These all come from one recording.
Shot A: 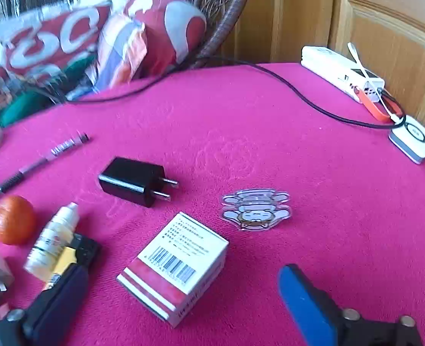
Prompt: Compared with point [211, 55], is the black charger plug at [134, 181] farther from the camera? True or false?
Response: False

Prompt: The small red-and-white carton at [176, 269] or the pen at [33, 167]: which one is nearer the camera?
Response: The small red-and-white carton, by the look of it.

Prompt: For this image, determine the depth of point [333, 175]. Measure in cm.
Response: 18.9 cm from the camera.

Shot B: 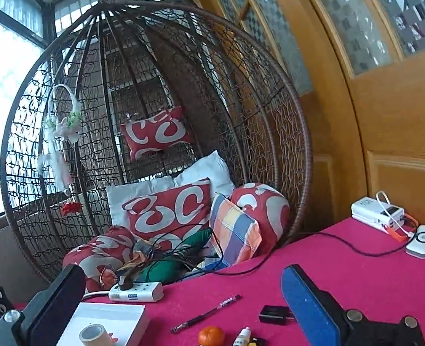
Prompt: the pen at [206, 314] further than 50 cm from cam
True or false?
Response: False

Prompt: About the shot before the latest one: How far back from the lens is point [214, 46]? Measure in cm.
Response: That's 34.3 cm.

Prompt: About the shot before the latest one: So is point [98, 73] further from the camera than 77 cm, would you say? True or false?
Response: False

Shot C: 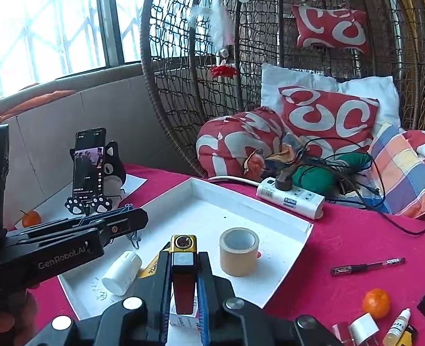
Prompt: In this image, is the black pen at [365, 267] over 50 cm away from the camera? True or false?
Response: False

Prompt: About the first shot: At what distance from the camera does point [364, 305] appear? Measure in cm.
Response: It's 11.0 cm away.

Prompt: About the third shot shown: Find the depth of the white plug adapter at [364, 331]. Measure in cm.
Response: Its depth is about 17.2 cm.

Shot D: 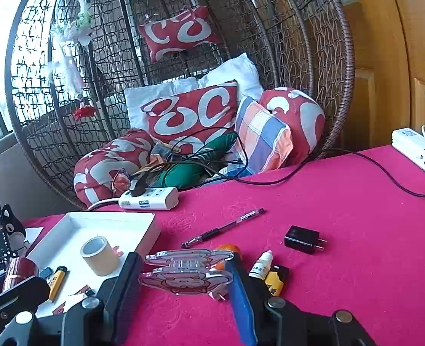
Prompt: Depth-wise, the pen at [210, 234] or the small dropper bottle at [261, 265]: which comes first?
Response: The small dropper bottle is in front.

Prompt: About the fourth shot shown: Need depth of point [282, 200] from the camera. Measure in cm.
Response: Estimated at 39.7 cm.

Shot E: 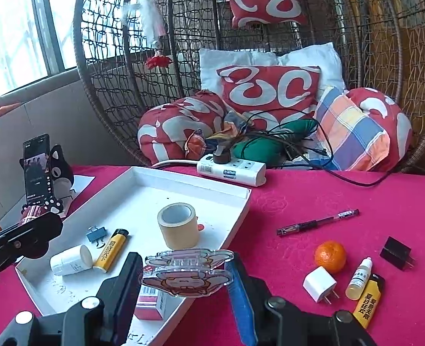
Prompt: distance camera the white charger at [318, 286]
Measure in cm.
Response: I'd say 21.1 cm.

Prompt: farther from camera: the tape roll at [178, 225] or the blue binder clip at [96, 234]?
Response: The farther one is the blue binder clip.

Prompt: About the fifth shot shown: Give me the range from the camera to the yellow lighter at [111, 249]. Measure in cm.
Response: Around 30.1 cm.

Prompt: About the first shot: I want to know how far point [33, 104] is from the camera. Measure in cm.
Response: I'd say 34.4 cm.

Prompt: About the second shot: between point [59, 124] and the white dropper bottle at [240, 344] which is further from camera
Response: Looks like point [59, 124].

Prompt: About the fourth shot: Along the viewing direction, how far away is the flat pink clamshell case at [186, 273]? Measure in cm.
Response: 10.4 cm from the camera.

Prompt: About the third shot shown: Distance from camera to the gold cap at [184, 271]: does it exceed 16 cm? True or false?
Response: False

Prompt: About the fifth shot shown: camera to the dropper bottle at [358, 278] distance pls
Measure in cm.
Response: Roughly 21.1 cm from the viewpoint.

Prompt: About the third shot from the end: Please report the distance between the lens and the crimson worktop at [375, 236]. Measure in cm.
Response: I'd estimate 32.5 cm.

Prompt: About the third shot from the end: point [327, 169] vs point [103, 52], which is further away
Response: Point [103, 52], it's more distant.

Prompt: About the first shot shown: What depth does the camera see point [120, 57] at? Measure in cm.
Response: I'd estimate 31.0 cm.

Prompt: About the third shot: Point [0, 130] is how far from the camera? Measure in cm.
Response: I'd say 9.4 cm.

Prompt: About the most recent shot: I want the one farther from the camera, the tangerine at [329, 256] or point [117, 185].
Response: Point [117, 185] is more distant.

